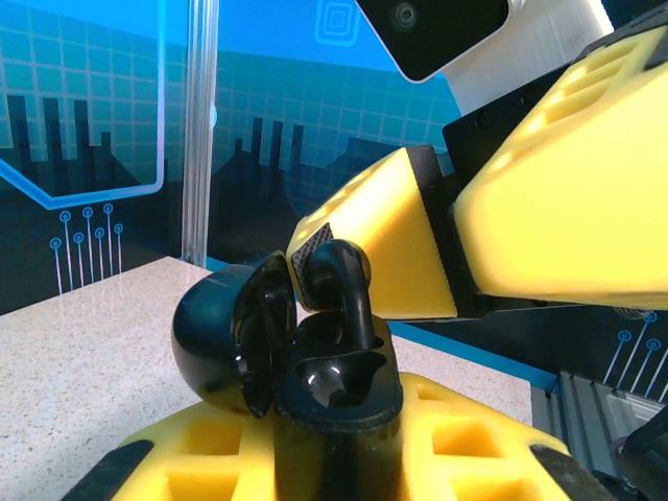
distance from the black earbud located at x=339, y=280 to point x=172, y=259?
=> About 81.4cm
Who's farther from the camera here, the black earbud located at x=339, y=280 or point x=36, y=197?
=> Point x=36, y=197
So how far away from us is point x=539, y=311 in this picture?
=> About 63.6cm
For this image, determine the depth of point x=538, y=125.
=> About 7.0cm
